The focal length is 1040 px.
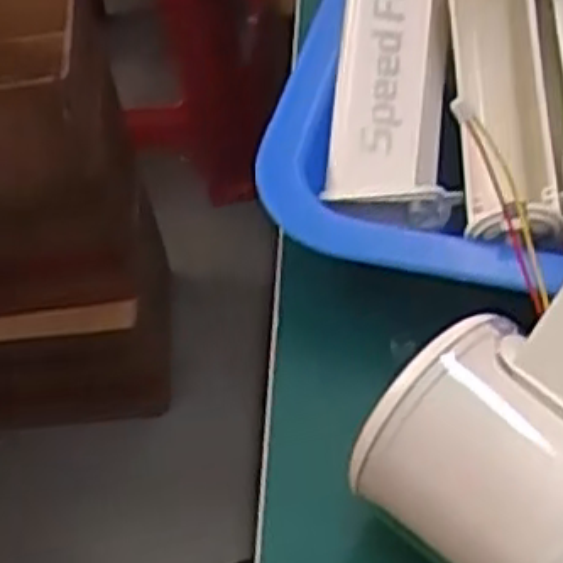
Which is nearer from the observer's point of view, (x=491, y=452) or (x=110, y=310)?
(x=491, y=452)

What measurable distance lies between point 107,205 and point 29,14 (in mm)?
201

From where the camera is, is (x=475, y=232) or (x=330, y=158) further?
(x=330, y=158)

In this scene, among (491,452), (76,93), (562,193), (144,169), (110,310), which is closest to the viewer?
(491,452)

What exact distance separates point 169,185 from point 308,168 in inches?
37.54

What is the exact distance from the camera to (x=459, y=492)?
24.4 centimetres

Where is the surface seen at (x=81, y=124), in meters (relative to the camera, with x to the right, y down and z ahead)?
(-0.157, -0.124, 0.831)

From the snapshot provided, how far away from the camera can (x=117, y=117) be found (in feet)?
3.842

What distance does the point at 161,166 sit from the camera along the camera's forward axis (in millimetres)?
1250

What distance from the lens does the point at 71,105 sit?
2.689 feet

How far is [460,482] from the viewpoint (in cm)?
24.4

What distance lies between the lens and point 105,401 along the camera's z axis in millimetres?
1078

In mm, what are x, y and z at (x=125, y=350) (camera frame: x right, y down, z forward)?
(-151, 67, 1010)

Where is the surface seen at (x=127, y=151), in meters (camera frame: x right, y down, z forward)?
(-0.179, -0.151, 1.223)

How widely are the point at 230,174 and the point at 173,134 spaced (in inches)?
4.60

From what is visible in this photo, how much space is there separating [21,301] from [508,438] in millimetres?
818

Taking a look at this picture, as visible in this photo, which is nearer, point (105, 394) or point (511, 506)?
point (511, 506)

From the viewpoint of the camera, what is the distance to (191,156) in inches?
49.61

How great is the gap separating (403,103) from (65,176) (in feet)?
1.936

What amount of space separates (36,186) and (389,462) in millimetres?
683

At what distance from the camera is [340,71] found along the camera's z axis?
0.333 m

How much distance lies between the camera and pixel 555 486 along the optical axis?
238 millimetres

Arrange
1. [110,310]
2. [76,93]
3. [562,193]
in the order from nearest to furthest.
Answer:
[562,193] < [76,93] < [110,310]
